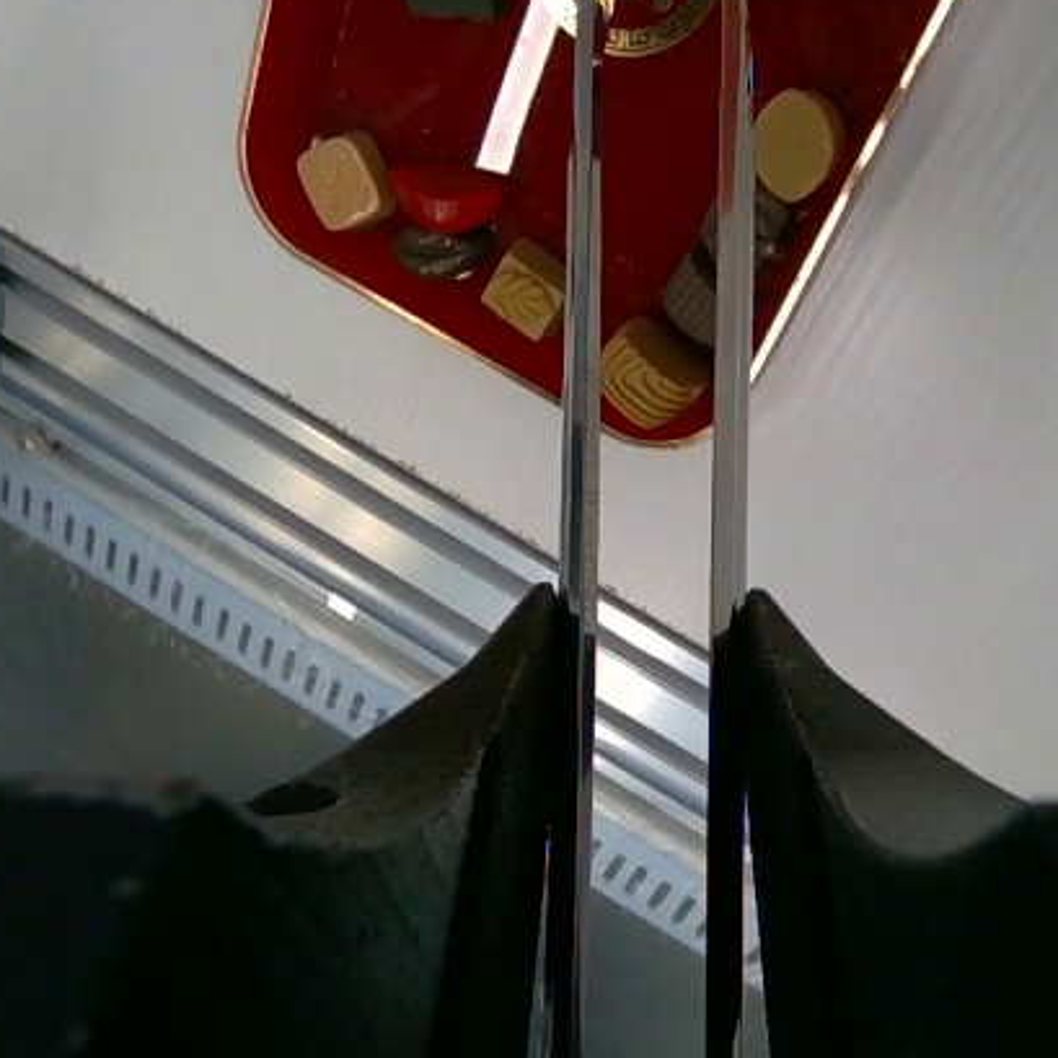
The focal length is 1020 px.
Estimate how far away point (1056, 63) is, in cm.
23.8
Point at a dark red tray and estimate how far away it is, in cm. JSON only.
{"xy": [342, 60], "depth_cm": 29.1}
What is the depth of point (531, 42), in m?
0.273
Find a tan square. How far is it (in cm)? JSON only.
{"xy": [526, 288], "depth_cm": 28.9}
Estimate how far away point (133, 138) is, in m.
0.330
